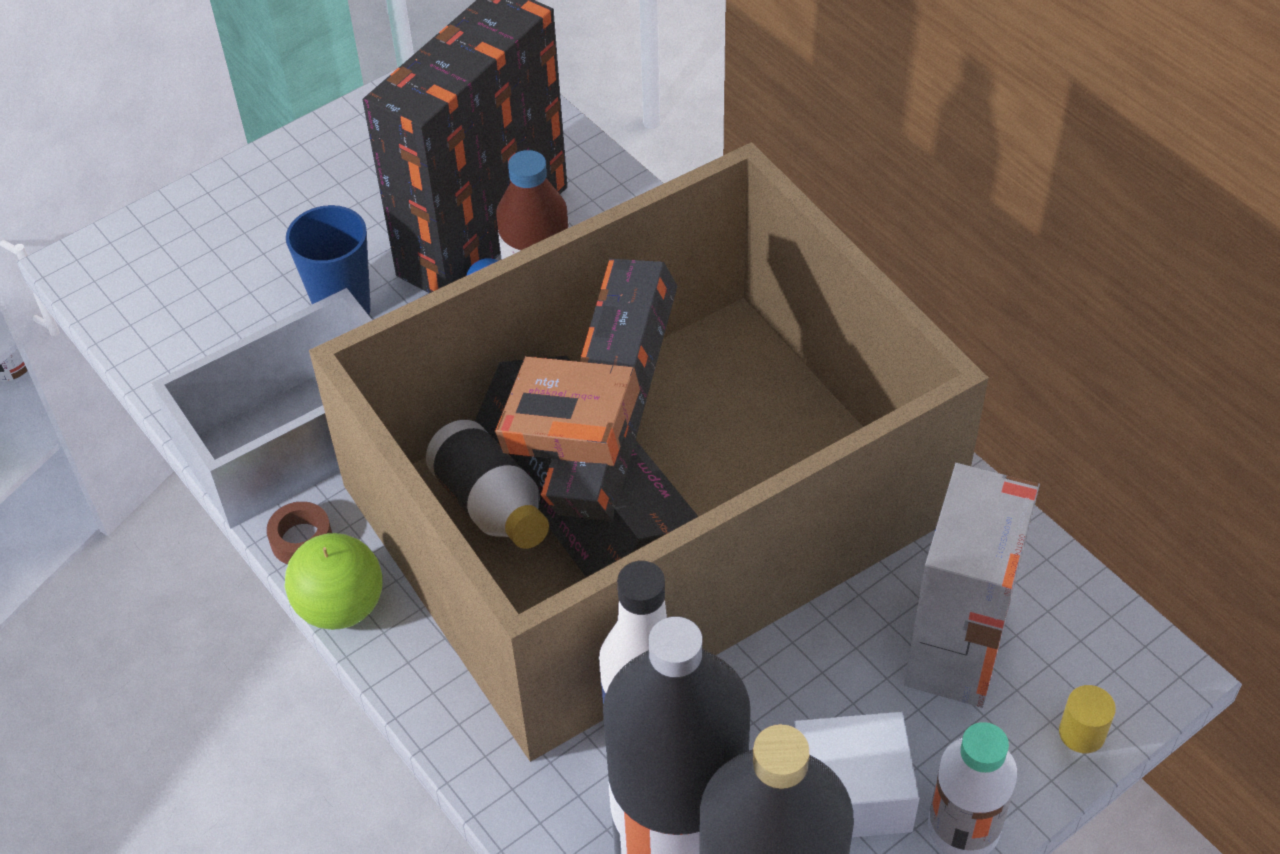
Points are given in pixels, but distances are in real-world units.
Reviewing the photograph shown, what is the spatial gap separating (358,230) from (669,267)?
0.270m

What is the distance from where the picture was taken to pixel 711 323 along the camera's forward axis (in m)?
1.575

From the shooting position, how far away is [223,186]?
5.581 feet

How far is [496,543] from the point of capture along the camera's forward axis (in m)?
1.437

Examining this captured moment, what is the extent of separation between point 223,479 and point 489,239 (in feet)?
1.128

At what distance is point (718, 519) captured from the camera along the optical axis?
1.242 m

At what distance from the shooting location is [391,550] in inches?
56.03

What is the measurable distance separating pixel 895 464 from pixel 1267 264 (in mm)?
477

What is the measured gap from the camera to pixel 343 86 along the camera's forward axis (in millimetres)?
2616

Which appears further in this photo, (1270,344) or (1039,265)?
(1039,265)

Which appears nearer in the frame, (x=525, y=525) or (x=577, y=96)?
(x=525, y=525)

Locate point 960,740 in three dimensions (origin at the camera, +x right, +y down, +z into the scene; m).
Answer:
(0.215, 0.210, 1.216)

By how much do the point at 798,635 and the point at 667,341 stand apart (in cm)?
31.1

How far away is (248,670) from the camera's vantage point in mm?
2346

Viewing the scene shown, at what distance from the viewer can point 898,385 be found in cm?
141.2

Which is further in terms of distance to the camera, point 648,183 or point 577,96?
point 577,96

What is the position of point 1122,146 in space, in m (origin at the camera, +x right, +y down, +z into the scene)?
(0.441, -0.257, 1.659)
